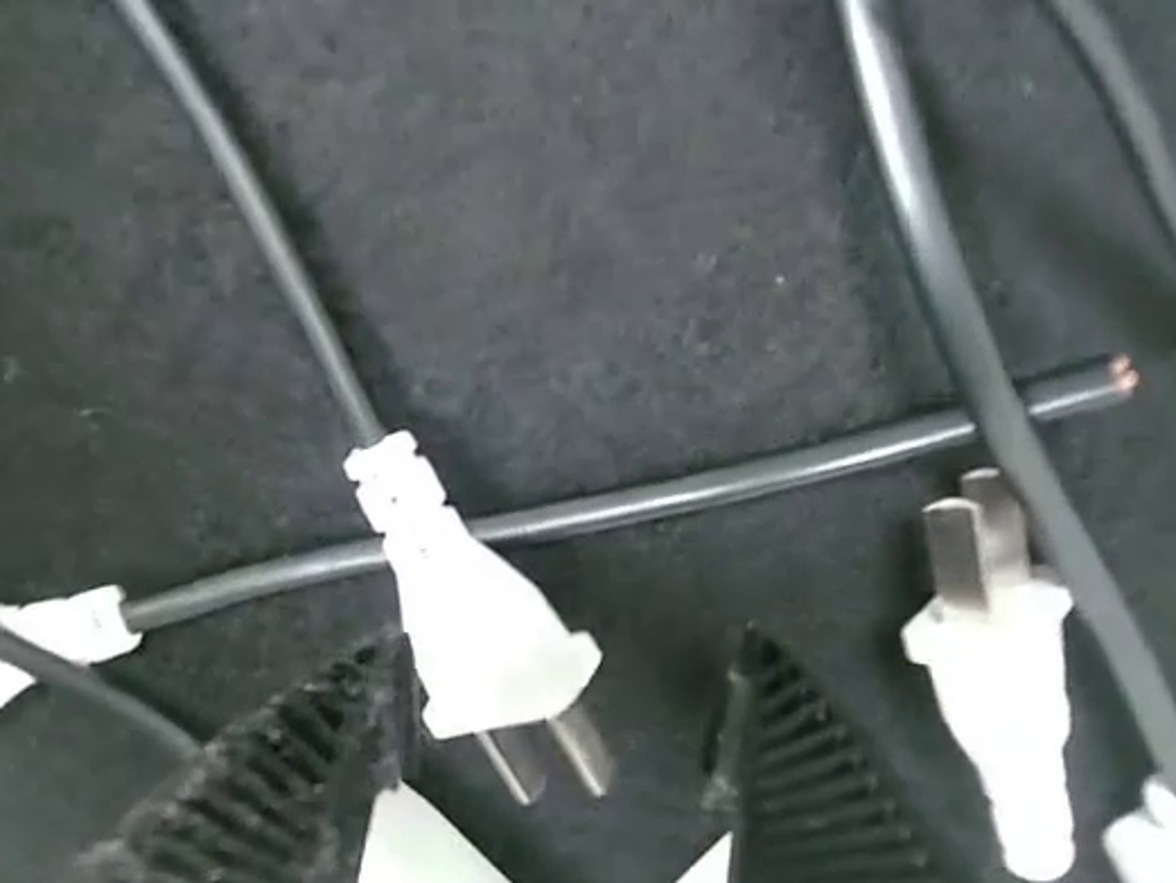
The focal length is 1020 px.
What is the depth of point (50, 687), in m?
0.150
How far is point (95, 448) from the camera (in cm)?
13.3
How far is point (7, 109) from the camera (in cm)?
11.5
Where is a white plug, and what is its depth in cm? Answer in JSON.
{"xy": [989, 633], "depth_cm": 12.2}
